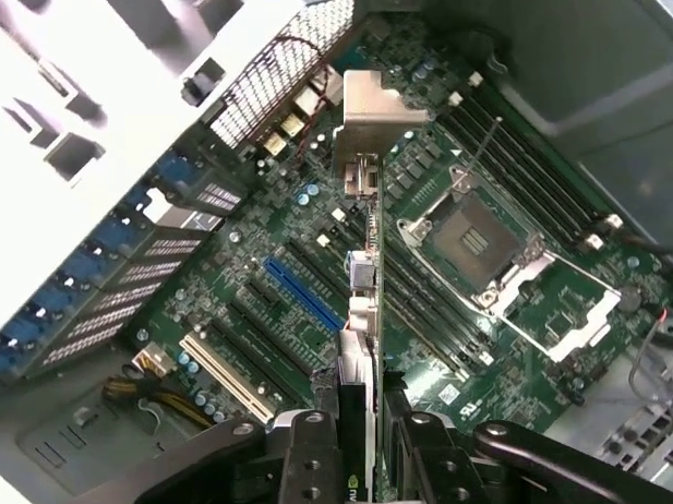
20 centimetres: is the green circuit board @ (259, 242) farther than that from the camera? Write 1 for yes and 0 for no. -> 1
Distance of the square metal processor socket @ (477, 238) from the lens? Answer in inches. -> 12.5 inches.
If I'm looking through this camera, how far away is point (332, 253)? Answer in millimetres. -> 317 millimetres.
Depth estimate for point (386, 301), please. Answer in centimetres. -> 31.7 centimetres.
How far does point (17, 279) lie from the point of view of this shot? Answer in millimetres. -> 165 millimetres.
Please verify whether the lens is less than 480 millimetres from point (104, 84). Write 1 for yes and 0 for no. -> 1
